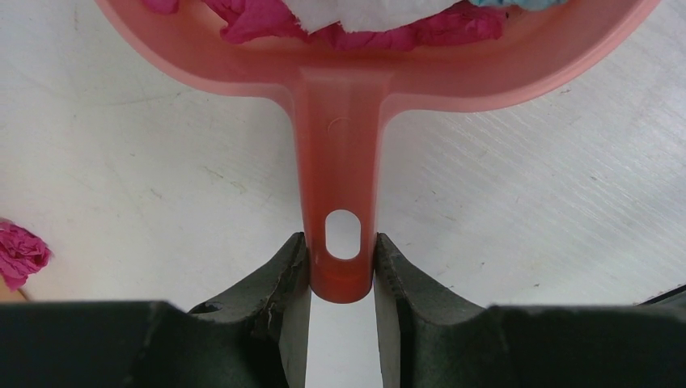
* **the surface at x=349, y=170 compared to the surface at x=450, y=365, nearer:** the surface at x=450, y=365
* **the surface at x=48, y=87 camera range:** 0.154 metres
* **the surface at x=111, y=280-the surface at x=264, y=200 closer to camera:** the surface at x=264, y=200
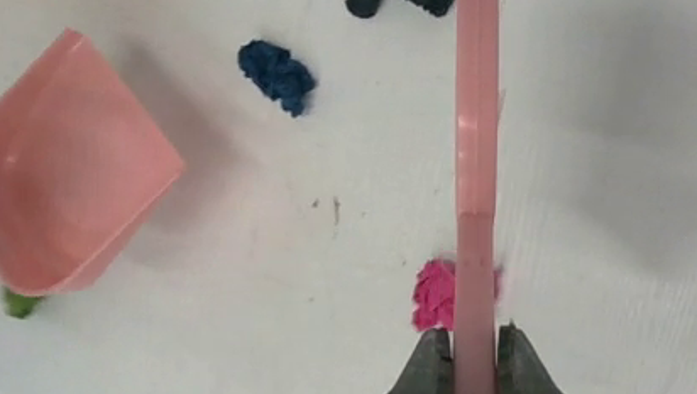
* **the surface at x=266, y=119 compared to the surface at x=450, y=154, nearer:** the surface at x=450, y=154
* **the surface at x=357, y=144 camera range:** 0.453 metres
* **the surface at x=525, y=325-the surface at x=46, y=29 closer to camera:** the surface at x=525, y=325
